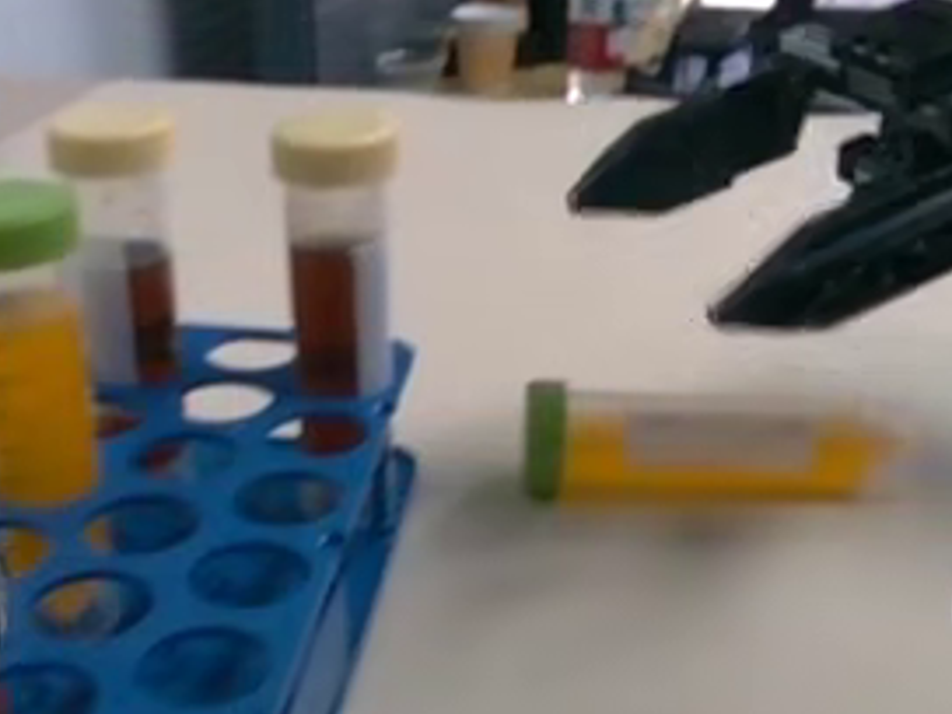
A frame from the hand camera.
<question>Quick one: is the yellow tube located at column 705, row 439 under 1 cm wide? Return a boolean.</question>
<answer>false</answer>
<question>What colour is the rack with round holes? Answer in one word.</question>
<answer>Blue</answer>
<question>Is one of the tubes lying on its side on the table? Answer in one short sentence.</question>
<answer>Yes, one tube is lying on its side on the table.</answer>
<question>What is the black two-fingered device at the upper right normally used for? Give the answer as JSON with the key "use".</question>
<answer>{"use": "gripping and picking up objects"}</answer>
